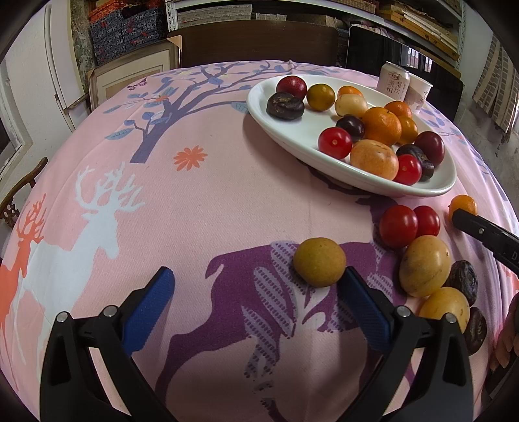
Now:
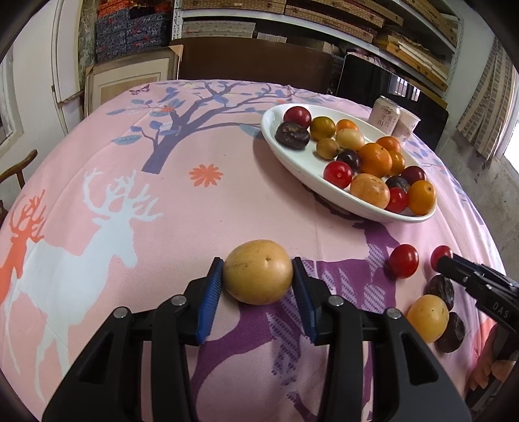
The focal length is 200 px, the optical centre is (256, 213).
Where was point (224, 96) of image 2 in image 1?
[219, 78]
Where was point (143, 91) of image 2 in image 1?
[140, 85]
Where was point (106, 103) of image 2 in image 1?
[105, 102]
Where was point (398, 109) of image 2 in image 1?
[407, 74]
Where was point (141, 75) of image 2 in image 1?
[144, 70]
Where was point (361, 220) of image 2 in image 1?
[367, 195]
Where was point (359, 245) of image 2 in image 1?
[363, 225]
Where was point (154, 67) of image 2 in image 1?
[155, 60]
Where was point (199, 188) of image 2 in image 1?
[181, 172]
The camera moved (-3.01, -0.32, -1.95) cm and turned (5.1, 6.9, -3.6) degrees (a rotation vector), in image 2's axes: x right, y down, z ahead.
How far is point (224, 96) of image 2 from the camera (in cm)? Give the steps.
In image 1: (219, 78)
Lens distortion: too large to triangulate
Estimated depth ≈ 34.9 cm
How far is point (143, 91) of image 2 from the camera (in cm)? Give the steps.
In image 1: (140, 85)
Lens distortion: too large to triangulate
Estimated depth ≈ 36.5 cm
